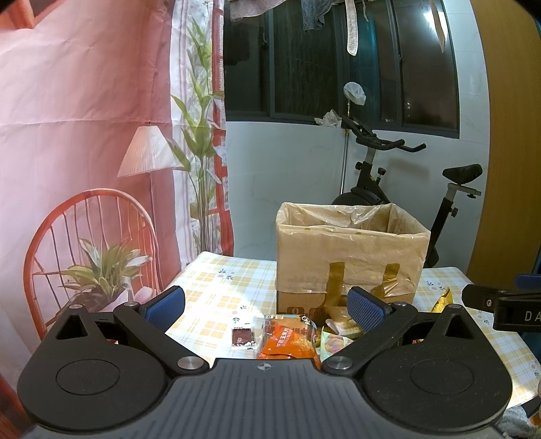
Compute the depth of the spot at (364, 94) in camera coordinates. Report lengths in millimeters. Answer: Approximately 1709mm.
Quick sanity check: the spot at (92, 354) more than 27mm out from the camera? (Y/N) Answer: Y.
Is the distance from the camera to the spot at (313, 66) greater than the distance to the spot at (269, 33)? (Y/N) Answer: Y.
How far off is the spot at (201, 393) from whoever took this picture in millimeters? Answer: Approximately 47mm.
